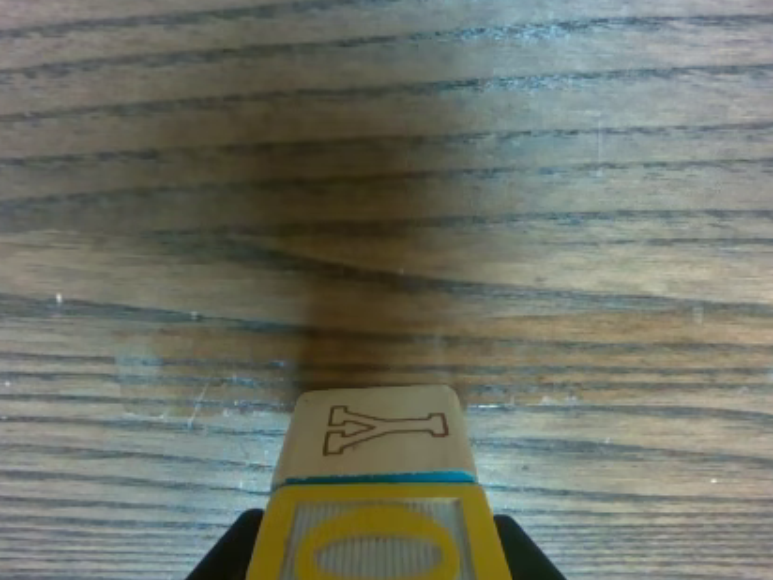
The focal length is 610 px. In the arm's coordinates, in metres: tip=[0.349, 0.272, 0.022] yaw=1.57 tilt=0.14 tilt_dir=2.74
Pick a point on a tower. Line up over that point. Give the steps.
Tower: pixel (383, 432)
Going straight down, the gripper lands at: (390, 458)
Error right in the image ≈ -0.002 m
Error up in the image ≈ 0.015 m
Image right, in the arm's axes = (cos(yaw), sin(yaw)) = (cos(1.57), sin(1.57)) = (0.001, 1.000)
Image up, in the arm's axes = (-sin(yaw), cos(yaw)) = (-1.000, 0.001)
Move = error right × image right + error up × image up = -0.002 × (0.001, 1.000) + 0.015 × (-1.000, 0.001) = (-0.015, -0.002) m
New position = tip + move = (0.349, 0.272) + (-0.015, -0.002) = (0.334, 0.270) m
Length of the move = √((-0.015)² + (-0.002)²) = 0.015 m
Already lined up (within 0.02 m)? 0.015 < 0.02, so yes
